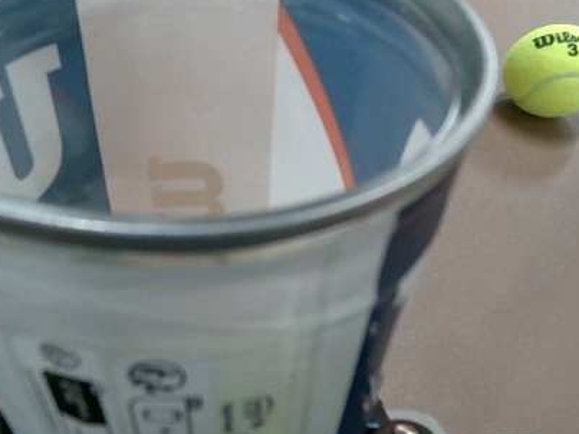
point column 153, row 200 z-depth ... 157 mm.
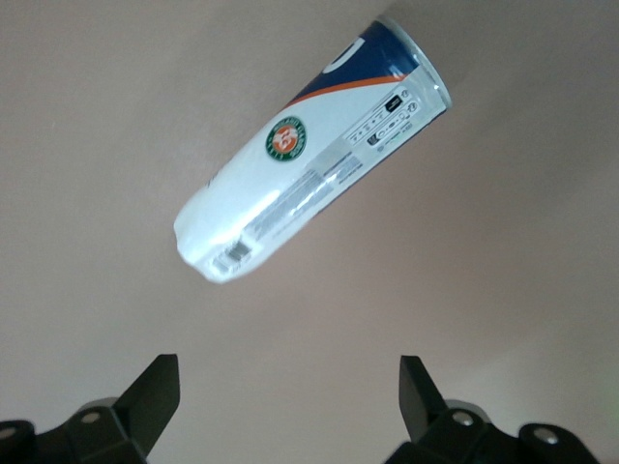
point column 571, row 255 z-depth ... 347 mm.
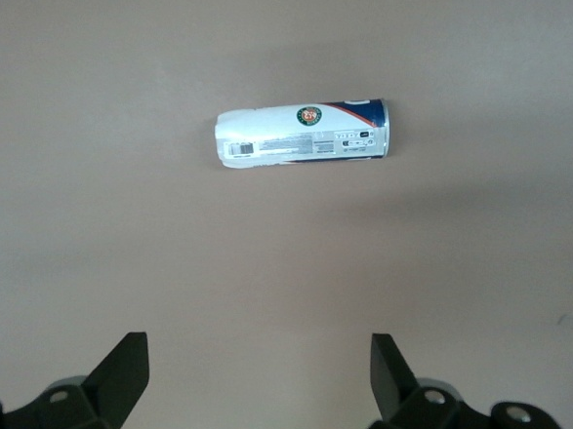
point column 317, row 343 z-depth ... 604 mm.
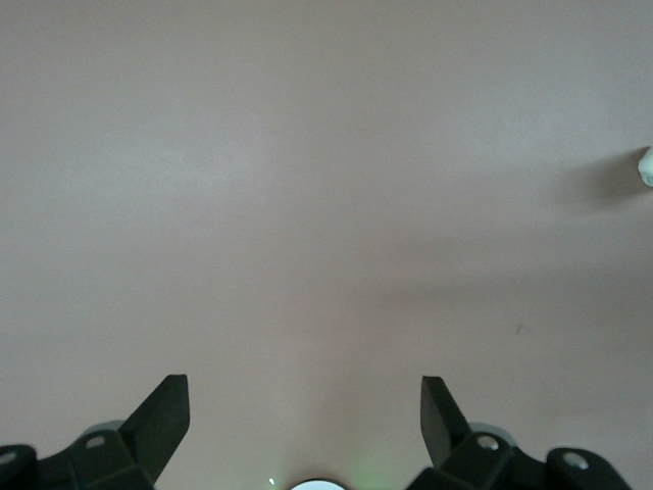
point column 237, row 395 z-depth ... 688 mm.
